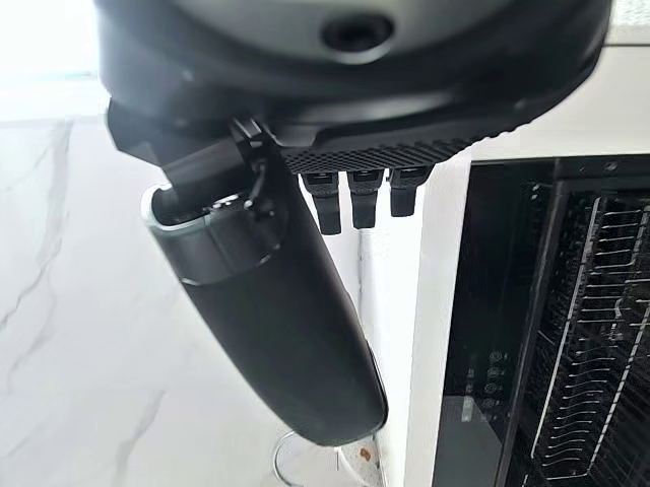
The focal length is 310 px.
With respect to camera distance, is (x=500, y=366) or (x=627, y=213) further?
(x=500, y=366)

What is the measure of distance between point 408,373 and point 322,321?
0.30 meters

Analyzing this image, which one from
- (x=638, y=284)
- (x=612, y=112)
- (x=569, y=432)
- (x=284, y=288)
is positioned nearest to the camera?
(x=284, y=288)

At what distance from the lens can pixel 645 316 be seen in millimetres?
349

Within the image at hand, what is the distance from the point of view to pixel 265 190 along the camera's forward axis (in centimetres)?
6.3

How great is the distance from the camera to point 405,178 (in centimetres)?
13.9

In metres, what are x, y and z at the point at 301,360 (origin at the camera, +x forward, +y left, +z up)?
(0.080, 0.006, -0.028)

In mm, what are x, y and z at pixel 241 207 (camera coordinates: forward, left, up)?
(62, 17, 9)

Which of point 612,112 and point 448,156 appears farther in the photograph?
point 612,112

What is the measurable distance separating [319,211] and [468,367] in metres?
0.32

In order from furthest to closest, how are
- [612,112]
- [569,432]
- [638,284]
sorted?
[569,432], [638,284], [612,112]

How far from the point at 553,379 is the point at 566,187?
24.1 centimetres

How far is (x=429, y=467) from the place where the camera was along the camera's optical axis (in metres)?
0.41

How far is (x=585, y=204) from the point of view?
0.31 m

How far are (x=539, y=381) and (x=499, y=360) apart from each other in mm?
66

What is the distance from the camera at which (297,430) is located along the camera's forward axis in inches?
3.84

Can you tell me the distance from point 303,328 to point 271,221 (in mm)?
28

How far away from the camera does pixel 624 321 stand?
1.159 ft

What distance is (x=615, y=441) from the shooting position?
1.363 feet

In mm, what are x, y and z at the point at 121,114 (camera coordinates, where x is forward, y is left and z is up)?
(54, 36, 25)

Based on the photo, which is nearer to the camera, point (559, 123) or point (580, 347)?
point (559, 123)

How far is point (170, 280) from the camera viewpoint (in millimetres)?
842

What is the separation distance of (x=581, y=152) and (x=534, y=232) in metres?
0.09
